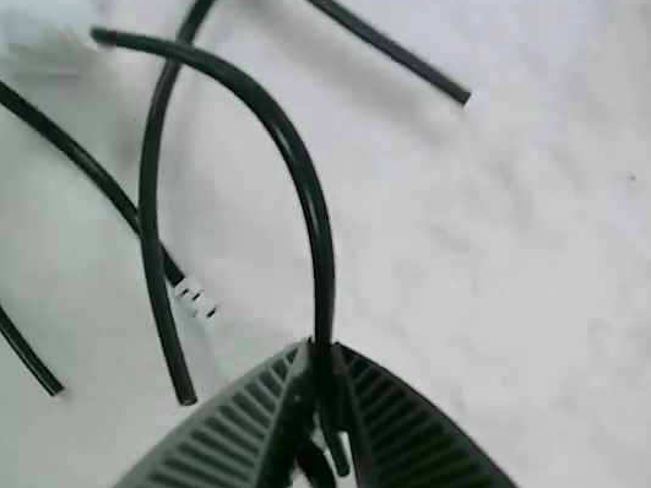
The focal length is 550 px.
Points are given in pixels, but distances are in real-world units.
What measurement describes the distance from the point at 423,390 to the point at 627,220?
0.086 meters

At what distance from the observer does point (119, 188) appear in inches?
7.17

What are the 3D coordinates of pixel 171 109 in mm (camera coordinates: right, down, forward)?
(-48, -42, 177)

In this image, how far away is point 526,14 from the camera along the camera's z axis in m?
0.156

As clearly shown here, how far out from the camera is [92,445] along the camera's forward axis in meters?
0.215

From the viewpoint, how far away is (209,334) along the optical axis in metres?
0.194

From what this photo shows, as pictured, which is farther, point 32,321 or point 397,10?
point 32,321

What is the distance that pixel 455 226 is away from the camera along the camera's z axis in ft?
0.572

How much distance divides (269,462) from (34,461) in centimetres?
17.4

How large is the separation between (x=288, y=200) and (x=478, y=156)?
6.1 cm

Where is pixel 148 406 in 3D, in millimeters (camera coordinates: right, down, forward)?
(-65, 60, 206)

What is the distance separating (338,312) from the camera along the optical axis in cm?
18.6

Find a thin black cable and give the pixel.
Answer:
(313, 210)

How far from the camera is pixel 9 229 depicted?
0.643 ft

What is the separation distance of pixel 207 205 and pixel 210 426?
96 millimetres

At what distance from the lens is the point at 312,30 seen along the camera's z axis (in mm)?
166
